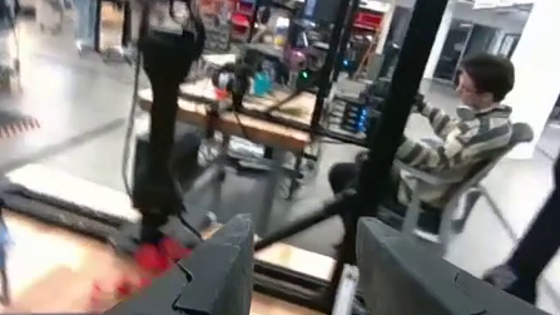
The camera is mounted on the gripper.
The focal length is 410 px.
Straight-line distance, the point at (331, 178) to the seated person at (454, 137)?
approximately 0.67 m
How far is the point at (280, 119) away from the point at (476, 20)?
approximately 4.03 m
please estimate depth for the point at (280, 119)
approximately 1.89 m
Find the distance between the point at (439, 108) and the camera.
approximately 2.00 m
What depth does the camera see the seated person at (454, 137) at?
approximately 1.86 m
Is the point at (465, 139) more remote from the camera than the point at (107, 65)? Yes or no?
no
Depth-wise, the point at (476, 20) or the point at (331, 178): which comes first?
the point at (331, 178)
what depth is the point at (490, 20) at
approximately 4.83 m
